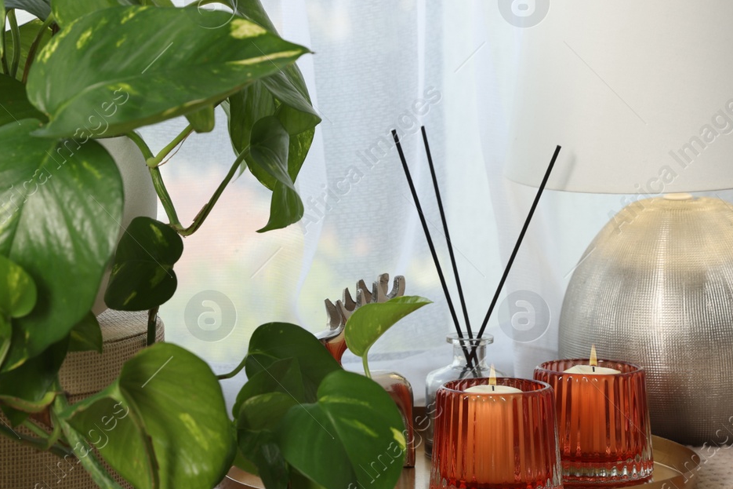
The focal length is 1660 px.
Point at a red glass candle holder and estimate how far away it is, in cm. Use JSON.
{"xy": [495, 442], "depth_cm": 90.7}
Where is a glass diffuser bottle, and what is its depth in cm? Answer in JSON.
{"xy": [453, 371], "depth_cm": 103.8}
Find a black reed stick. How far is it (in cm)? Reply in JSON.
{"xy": [430, 239], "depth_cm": 104.3}
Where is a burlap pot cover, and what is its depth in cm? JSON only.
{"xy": [1, 471], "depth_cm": 87.6}
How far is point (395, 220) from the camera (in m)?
1.234
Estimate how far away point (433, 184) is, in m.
1.232
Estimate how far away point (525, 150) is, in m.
1.102
